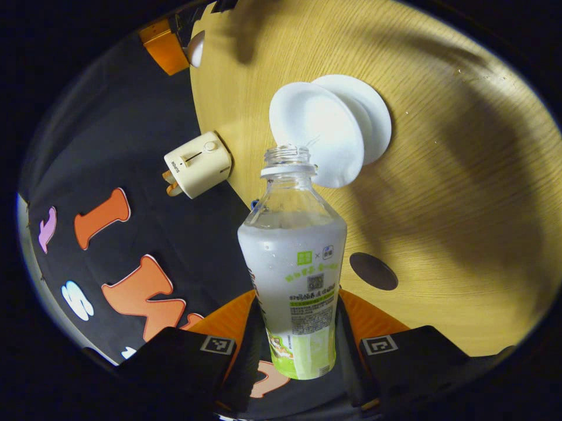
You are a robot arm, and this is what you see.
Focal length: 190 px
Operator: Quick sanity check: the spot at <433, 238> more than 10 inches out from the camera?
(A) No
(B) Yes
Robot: A
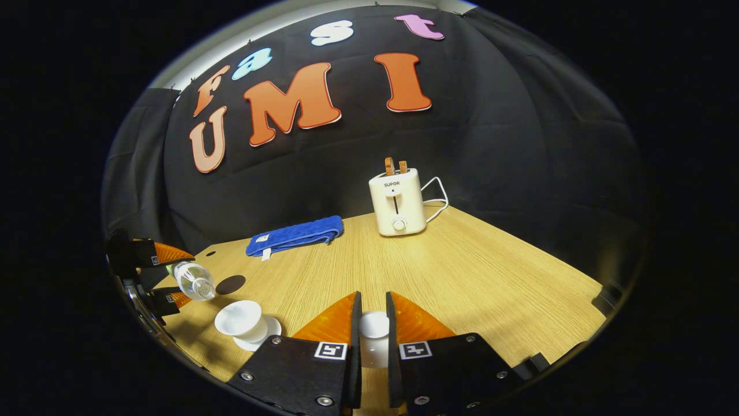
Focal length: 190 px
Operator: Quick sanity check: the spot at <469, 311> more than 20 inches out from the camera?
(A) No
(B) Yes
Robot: A
